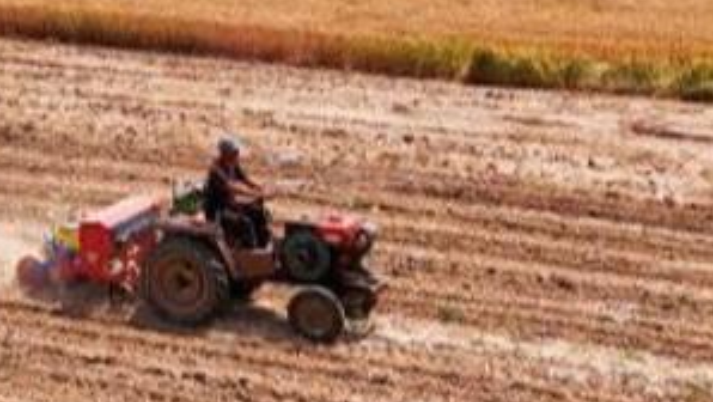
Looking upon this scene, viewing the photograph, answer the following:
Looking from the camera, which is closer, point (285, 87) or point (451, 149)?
point (451, 149)

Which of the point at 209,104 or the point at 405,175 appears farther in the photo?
the point at 209,104

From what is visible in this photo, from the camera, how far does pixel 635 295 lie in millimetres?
15723

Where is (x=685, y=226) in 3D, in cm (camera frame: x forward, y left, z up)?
(1811, -343, -25)

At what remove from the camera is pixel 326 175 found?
19.9 meters

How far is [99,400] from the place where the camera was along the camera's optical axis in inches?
497

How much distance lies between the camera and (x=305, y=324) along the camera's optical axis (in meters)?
13.9

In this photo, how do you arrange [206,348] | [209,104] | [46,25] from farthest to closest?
[46,25] > [209,104] > [206,348]

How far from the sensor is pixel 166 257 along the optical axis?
13961 mm

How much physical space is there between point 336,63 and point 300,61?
581 mm

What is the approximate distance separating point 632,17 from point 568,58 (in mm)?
6222

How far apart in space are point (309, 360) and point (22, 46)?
15.6m

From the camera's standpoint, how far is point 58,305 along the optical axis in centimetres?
1461

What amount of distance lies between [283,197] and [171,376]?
19.7 feet

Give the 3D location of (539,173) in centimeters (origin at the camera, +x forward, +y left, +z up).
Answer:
(2005, -213, 33)

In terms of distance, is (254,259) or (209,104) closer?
(254,259)

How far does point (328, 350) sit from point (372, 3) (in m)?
20.5

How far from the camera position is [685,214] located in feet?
60.9

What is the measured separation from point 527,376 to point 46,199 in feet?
22.6

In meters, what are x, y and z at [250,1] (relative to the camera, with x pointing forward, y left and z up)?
(32.91, 2.07, 3.89)

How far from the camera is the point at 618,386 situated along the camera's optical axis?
1336cm

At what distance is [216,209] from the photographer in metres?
13.9

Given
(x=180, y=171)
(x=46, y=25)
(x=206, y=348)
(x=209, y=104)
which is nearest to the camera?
(x=206, y=348)
